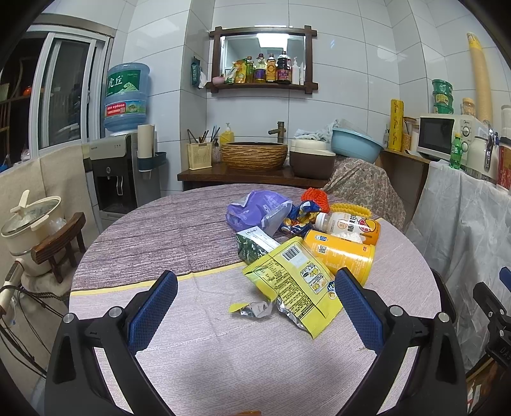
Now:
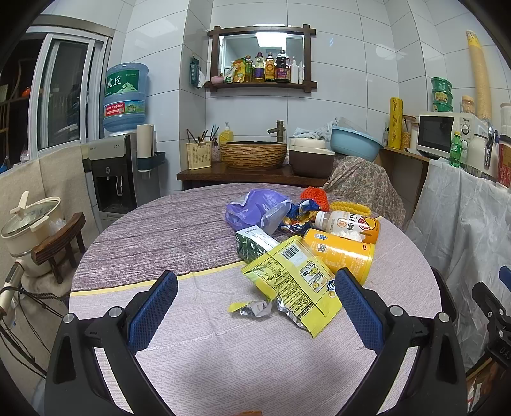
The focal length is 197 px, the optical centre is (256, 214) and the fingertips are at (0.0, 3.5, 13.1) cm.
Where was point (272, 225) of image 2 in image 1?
[273, 226]
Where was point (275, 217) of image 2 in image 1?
[276, 218]
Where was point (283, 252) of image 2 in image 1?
[284, 254]
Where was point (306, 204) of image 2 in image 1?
[306, 206]
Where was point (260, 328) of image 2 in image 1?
[260, 329]
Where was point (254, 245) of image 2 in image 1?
[255, 246]
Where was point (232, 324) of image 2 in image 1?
[232, 325]
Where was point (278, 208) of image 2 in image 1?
[279, 210]
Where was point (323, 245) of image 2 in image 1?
[323, 246]
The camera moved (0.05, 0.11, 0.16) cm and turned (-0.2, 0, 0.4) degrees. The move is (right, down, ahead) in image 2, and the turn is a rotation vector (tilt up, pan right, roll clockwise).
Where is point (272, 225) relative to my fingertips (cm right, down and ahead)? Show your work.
Match in image 1: (273, 226)
Lens distortion: small
With the camera's turn undone = (273, 226) rotated by (0.2, 0, -0.4) degrees = (273, 225)
Shift in x = 273 - 272 = 1 px, too small to triangulate
Depth by eye ≈ 37.2 cm
Right of the camera = (x - centre x) * depth / focal length = (272 - 256) * 37.2 / 197 = 3.0 cm
Down from the camera = (y - centre y) * depth / focal length = (225 - 214) * 37.2 / 197 = 2.1 cm
From the fingertips = (right, down, depth) - fingertips = (3.0, 2.1, 37.2) - (0.0, 3.5, 13.1) = (3.0, -1.4, 24.1) cm
Between the fingers? no
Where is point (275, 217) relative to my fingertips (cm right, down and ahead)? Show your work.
Match in image 1: (276, 218)
Lens distortion: small
With the camera's turn undone = (276, 218) rotated by (0.2, 0, -0.4) degrees = (276, 217)
Shift in x = 276 - 275 = 1 px, too small to triangulate
Depth by eye ≈ 36.8 cm
Right of the camera = (x - centre x) * depth / focal length = (275 - 256) * 36.8 / 197 = 3.5 cm
Down from the camera = (y - centre y) * depth / focal length = (217 - 214) * 36.8 / 197 = 0.6 cm
From the fingertips = (right, down, depth) - fingertips = (3.5, 0.6, 36.8) - (0.0, 3.5, 13.1) = (3.5, -2.9, 23.7) cm
Between the fingers? no
